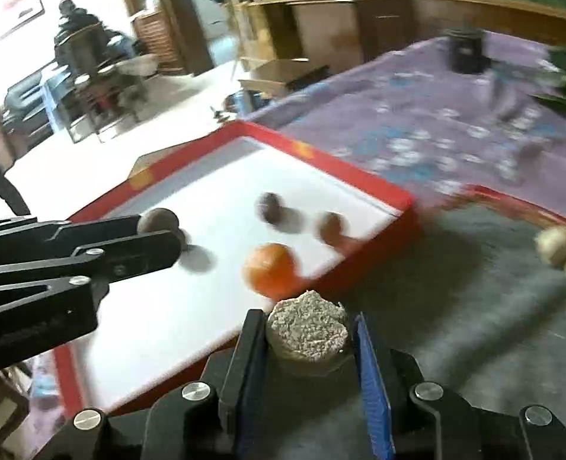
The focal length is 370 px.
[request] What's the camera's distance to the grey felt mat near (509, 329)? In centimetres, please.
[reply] approximately 17.5 cm
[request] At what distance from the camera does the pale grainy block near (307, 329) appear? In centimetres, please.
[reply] approximately 11.1 cm
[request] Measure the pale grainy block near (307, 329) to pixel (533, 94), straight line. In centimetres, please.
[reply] approximately 45.2 cm
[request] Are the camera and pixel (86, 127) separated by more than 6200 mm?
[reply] no
